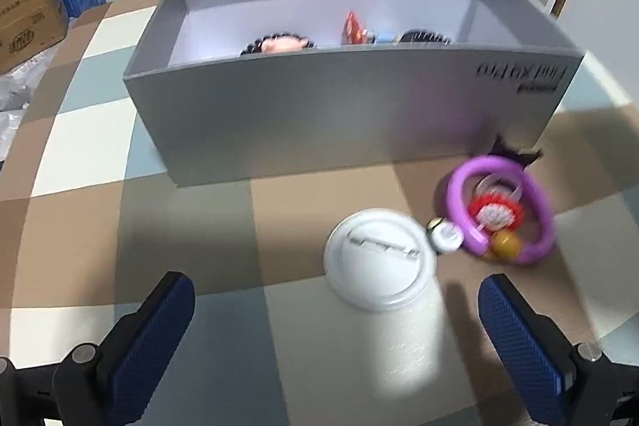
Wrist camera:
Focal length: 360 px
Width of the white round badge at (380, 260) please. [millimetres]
Measured across, the white round badge at (380, 260) comes to 42 millimetres.

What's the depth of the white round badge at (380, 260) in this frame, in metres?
The distance from the camera to the white round badge at (380, 260) is 0.132 metres.

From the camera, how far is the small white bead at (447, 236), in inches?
From where the picture was taken, the small white bead at (447, 236) is about 5.1 inches away.

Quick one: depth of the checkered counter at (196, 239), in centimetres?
The estimated depth of the checkered counter at (196, 239) from the camera is 13.6 centimetres.

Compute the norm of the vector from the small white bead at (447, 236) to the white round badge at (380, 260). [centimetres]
Straight-line distance, the small white bead at (447, 236) to the white round badge at (380, 260): 2.7 centimetres.

